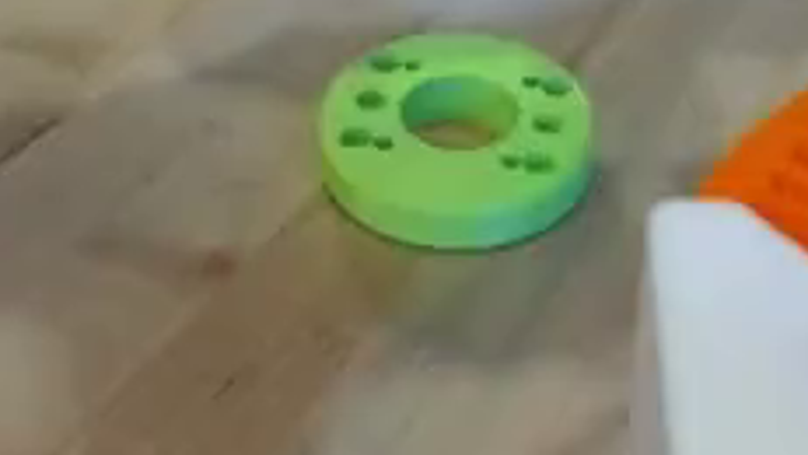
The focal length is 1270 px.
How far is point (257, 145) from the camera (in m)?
0.42
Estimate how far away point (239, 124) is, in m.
0.42
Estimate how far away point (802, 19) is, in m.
0.51
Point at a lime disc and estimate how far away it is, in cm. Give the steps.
Position in the image: (456, 117)
Edges: (320, 141), (589, 141)
Size in pixels = 589 - 320 = 269 px
Real size: about 8.4 cm
Depth = focal length * real size / size in pixels = 1270 * 8.4 / 269 = 39.7 cm
